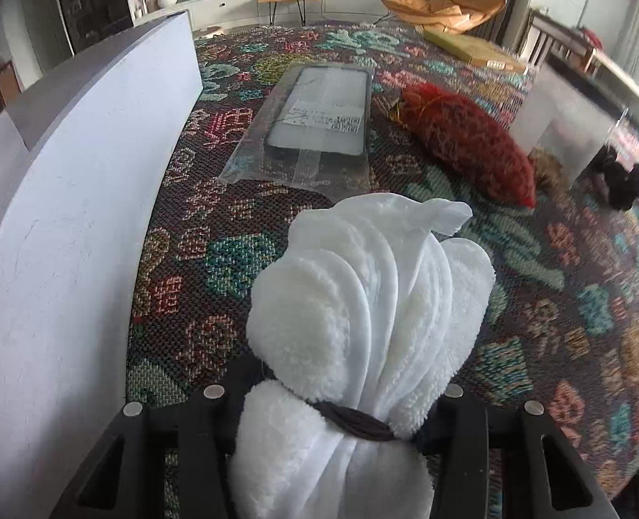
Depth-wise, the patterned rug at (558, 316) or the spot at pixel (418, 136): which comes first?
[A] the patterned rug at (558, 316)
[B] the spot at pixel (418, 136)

A

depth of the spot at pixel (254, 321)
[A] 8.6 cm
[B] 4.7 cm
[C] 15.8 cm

A

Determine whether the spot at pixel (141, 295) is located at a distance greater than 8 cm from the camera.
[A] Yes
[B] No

A

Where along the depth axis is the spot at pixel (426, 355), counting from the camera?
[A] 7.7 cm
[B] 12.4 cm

A

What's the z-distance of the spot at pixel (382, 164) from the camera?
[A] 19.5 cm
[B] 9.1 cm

A

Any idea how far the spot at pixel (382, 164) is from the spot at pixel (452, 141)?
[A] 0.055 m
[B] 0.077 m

A

